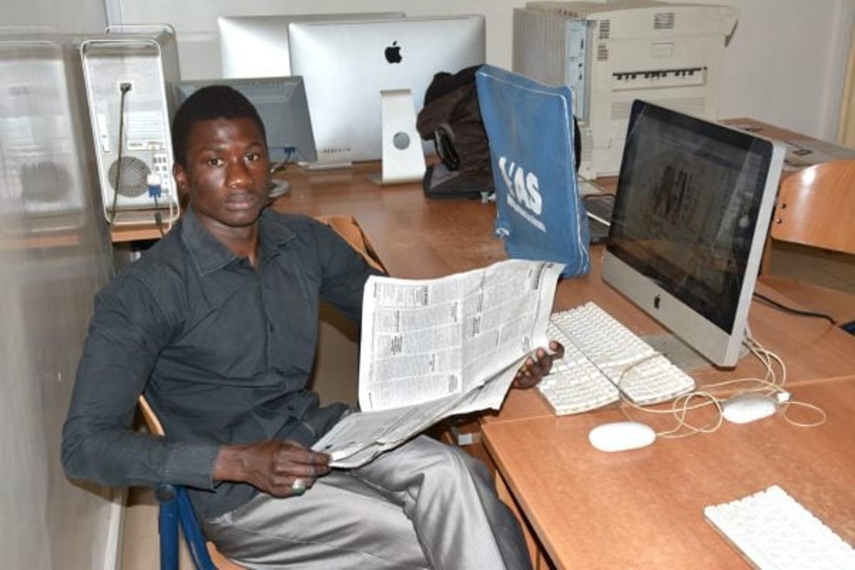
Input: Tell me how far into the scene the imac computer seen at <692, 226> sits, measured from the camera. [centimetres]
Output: 223 cm.
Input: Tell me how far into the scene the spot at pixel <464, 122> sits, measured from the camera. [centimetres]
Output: 327 cm.
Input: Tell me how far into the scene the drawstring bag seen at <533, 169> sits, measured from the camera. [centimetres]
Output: 263 cm.
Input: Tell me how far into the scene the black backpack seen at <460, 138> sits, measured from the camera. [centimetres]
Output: 328 cm.
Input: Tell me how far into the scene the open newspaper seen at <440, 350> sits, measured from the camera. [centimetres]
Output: 215 cm.
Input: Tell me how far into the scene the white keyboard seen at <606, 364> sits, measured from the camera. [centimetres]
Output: 228 cm.
